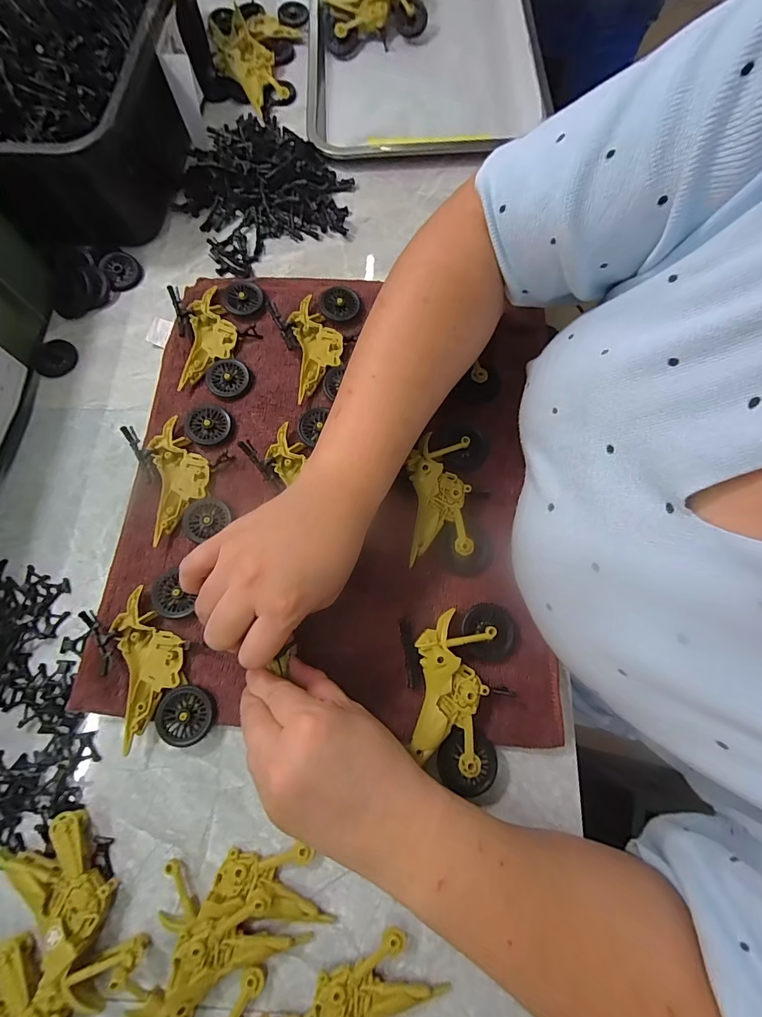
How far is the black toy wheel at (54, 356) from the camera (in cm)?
38.4
